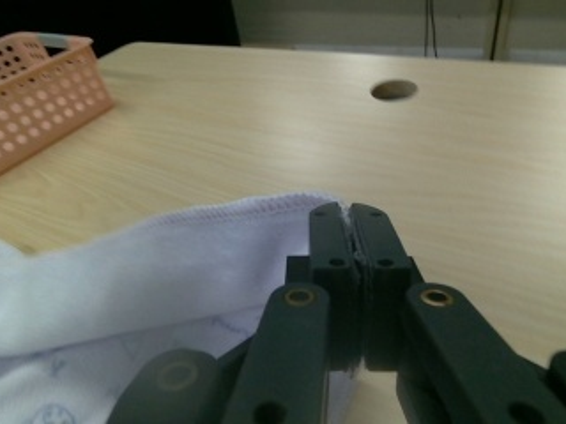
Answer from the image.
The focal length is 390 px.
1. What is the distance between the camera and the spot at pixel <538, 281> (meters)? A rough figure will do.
roughly 0.21m
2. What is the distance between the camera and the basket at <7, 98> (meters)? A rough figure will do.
roughly 0.43m
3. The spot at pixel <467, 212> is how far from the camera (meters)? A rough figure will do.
roughly 0.26m
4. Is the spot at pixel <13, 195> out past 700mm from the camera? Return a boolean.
false
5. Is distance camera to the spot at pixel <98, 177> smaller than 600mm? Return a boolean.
true
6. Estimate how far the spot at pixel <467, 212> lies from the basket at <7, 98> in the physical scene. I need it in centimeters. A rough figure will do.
roughly 47cm
